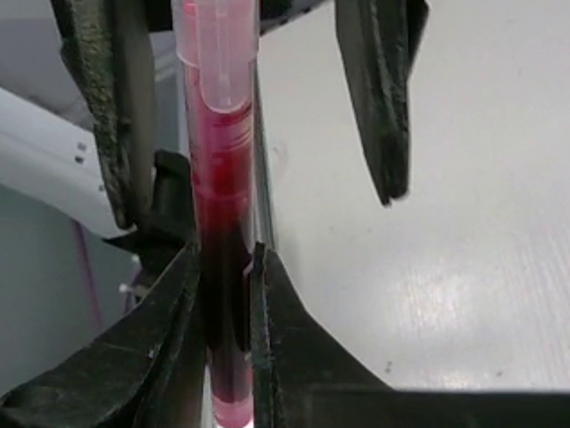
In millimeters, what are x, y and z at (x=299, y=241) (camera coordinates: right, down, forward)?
(12, 25, 643)

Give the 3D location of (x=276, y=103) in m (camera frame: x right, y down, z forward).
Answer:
(-0.010, -0.114, 0.725)

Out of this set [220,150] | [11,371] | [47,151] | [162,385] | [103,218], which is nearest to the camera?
[162,385]

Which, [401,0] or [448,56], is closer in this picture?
[401,0]

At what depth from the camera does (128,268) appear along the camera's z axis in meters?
0.73

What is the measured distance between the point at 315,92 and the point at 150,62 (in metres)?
0.56

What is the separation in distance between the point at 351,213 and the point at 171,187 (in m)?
0.17

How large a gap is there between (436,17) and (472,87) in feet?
0.30

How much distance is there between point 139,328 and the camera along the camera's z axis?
3.91 inches

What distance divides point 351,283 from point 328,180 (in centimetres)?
10.5

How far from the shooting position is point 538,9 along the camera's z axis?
24.05 inches

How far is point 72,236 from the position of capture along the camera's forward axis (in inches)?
31.35

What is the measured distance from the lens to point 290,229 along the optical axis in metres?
0.65

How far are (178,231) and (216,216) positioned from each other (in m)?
0.44

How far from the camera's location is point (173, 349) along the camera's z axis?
0.09 metres

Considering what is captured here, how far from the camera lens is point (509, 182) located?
1.848ft

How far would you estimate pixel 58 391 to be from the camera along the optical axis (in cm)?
7.6

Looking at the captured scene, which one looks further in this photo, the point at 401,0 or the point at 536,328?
the point at 536,328

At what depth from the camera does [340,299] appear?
599 mm

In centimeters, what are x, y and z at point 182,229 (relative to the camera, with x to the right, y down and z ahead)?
(-8.0, 1.2, 55.1)

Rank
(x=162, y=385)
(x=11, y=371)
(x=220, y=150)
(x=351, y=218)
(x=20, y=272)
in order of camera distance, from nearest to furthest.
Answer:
1. (x=162, y=385)
2. (x=220, y=150)
3. (x=351, y=218)
4. (x=11, y=371)
5. (x=20, y=272)

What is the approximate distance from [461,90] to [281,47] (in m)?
0.22
